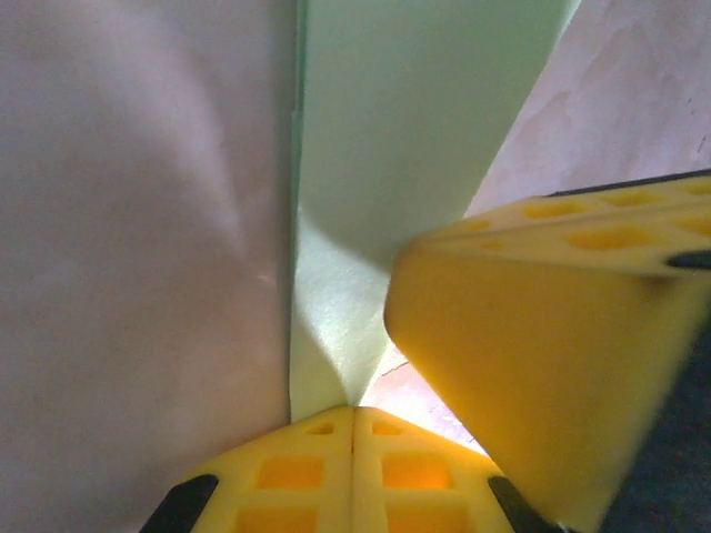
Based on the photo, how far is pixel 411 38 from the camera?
2.54 inches

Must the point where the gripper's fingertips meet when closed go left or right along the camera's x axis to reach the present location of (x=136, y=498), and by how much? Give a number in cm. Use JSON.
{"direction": "left", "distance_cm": 3.4}

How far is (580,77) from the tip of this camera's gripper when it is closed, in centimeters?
9.6

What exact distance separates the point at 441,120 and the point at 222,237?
0.042 meters

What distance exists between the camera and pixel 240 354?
7.0 centimetres

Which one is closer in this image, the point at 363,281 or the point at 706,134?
the point at 363,281

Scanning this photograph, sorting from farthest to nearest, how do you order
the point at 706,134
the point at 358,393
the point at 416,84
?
1. the point at 706,134
2. the point at 358,393
3. the point at 416,84

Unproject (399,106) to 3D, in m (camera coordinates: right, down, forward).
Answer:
(0.008, -0.026, 0.068)

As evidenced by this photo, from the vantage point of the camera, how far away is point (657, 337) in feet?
0.137

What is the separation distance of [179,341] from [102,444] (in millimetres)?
18

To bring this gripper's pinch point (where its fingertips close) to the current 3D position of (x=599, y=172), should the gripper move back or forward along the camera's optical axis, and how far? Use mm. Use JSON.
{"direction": "forward", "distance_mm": 31}

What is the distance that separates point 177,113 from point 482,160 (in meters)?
0.059

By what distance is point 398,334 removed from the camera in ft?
0.233

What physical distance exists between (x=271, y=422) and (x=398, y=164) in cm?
5.1

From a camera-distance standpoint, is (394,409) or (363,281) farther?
(394,409)

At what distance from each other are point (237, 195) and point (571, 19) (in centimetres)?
8.0

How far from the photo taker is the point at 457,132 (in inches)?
3.09

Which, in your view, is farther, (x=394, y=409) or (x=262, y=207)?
(x=394, y=409)

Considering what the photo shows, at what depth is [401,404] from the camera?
10.4 cm

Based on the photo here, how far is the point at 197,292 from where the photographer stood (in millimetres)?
62

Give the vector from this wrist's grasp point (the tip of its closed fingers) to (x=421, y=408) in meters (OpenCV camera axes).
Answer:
(0.018, 0.001, 0.017)

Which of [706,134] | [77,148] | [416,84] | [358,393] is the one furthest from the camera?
[706,134]

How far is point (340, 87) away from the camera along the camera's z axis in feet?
0.202

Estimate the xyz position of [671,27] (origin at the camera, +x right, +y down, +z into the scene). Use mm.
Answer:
(89, -67, 120)

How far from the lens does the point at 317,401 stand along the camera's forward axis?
0.279ft

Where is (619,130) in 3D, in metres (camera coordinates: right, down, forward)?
(0.077, -0.040, 0.123)

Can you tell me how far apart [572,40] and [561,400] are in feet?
0.272
